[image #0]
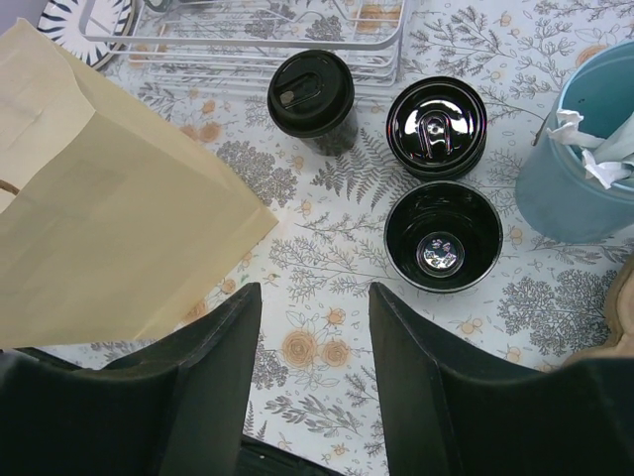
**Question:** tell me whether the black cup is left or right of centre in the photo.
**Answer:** right

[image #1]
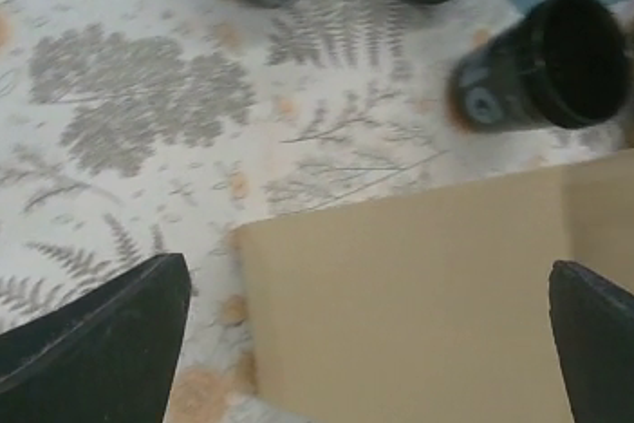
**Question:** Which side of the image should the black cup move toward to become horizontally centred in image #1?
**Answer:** left

